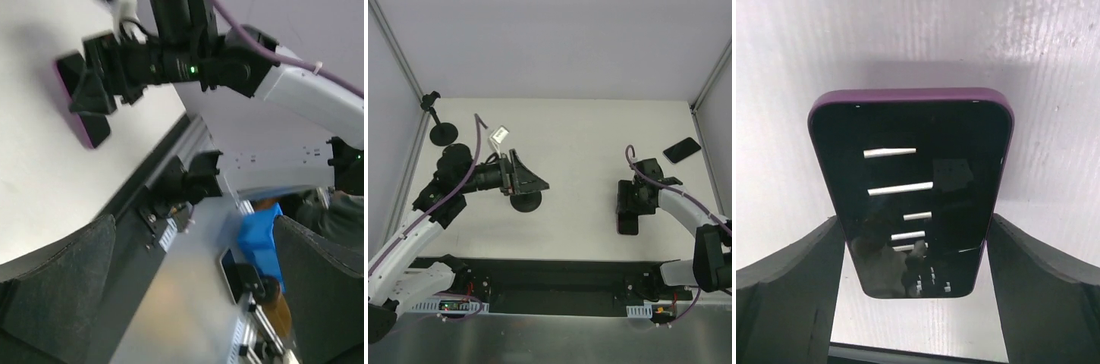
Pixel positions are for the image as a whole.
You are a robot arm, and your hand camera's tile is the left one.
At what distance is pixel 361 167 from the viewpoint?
15.83 inches

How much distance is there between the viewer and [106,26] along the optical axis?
0.596 metres

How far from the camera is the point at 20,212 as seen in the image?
0.389 m

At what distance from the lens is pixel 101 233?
12.8 centimetres

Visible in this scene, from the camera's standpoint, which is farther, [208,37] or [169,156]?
[169,156]

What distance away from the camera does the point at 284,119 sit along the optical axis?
76.6cm

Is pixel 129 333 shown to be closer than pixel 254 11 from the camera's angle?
Yes

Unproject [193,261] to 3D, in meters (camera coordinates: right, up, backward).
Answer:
(0.027, -0.181, -0.679)

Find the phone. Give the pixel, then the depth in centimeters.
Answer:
(88, 130), 49.7 centimeters

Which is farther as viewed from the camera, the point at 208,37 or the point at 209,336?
the point at 209,336

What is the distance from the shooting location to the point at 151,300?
1.790 ft

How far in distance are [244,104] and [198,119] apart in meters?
0.132

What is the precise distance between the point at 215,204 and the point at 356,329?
2.466ft

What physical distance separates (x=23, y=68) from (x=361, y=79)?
2.198 ft

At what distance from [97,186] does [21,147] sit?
13.0 centimetres

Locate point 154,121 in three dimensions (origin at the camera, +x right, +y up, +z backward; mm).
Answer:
(-59, 136, -669)

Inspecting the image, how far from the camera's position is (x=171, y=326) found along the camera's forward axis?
57.5cm

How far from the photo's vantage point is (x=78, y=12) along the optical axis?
1.772 ft
